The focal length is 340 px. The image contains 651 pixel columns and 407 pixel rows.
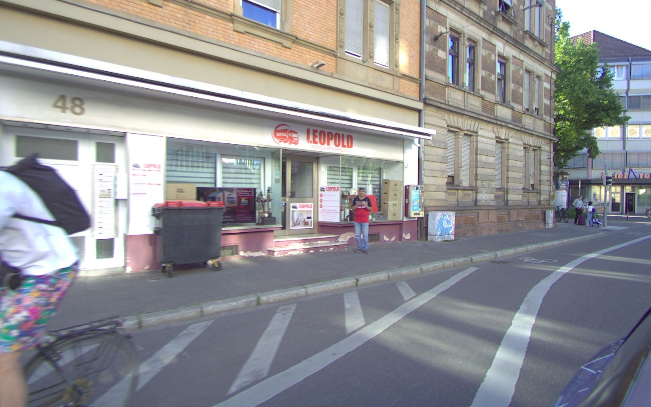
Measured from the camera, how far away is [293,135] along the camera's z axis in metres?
8.49

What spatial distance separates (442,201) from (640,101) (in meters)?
39.2

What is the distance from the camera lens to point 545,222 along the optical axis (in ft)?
57.3

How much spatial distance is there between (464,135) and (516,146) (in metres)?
4.32

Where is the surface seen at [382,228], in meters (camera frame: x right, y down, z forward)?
(1.93, 0.89, 10.66)

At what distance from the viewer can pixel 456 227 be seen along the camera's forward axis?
11.9 m

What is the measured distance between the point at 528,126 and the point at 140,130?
16525 millimetres

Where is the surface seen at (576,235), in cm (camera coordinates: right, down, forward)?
(1025, 139, 1350)

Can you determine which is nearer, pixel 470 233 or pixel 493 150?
pixel 470 233

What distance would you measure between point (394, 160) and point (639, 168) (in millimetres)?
40192

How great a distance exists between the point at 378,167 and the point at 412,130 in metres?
2.21

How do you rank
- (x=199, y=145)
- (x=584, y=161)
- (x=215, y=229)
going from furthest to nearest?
1. (x=584, y=161)
2. (x=199, y=145)
3. (x=215, y=229)

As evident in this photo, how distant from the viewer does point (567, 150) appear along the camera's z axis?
1275 inches

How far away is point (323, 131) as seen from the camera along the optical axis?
908cm

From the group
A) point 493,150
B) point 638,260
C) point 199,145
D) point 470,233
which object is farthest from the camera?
point 493,150

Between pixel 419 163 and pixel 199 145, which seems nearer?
pixel 199 145

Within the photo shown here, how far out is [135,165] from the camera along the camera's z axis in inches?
253

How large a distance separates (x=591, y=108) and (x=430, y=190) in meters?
26.8

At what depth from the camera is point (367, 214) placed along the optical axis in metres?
9.01

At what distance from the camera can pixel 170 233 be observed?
6062 millimetres

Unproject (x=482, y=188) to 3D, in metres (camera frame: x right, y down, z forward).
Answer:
(6.72, -0.47, 13.98)

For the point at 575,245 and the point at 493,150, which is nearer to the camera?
the point at 575,245

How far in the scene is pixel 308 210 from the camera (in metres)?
9.87
